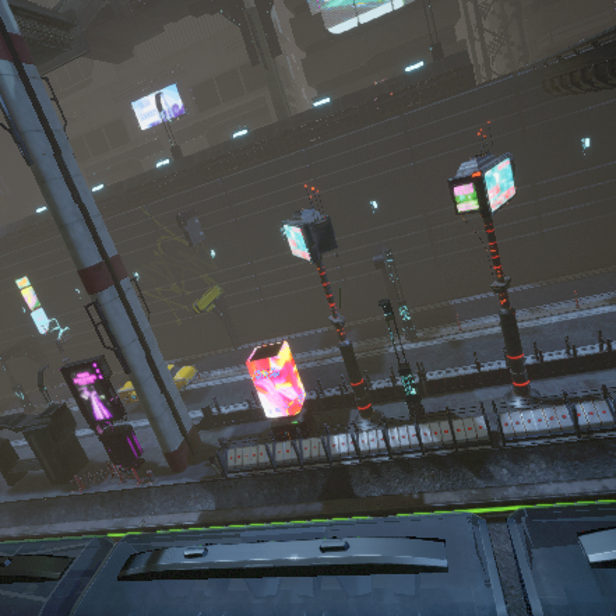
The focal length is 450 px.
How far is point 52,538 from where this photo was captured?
66.3 ft

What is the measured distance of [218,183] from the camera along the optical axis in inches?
1153

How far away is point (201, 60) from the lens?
40591mm

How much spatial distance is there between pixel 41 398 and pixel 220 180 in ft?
78.8

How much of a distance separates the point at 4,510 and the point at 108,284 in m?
14.5

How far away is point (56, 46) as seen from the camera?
20760 millimetres

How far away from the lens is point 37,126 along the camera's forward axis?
16124 mm

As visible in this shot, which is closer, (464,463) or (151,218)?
(464,463)

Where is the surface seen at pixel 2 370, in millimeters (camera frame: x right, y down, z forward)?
(-27915, 5693, 39183)

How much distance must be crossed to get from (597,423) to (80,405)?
70.0ft

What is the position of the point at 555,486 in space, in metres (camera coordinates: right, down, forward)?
(7.67, 5.56, 14.67)

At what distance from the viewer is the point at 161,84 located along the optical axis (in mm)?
41957

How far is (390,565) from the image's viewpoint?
7.40 meters

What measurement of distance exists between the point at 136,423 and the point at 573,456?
73.0 ft

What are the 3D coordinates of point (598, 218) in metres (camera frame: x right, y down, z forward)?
(16.40, -5.13, 26.34)

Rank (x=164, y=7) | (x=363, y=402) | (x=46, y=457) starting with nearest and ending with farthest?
(x=363, y=402)
(x=46, y=457)
(x=164, y=7)

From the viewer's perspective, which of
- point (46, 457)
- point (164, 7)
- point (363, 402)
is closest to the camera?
point (363, 402)

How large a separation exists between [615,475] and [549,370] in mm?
4935

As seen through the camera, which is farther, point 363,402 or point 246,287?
point 246,287

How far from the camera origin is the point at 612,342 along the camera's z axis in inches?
795

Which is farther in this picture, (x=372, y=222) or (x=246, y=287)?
(x=246, y=287)

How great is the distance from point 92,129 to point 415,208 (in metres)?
35.9

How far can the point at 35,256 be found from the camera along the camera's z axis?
34225mm
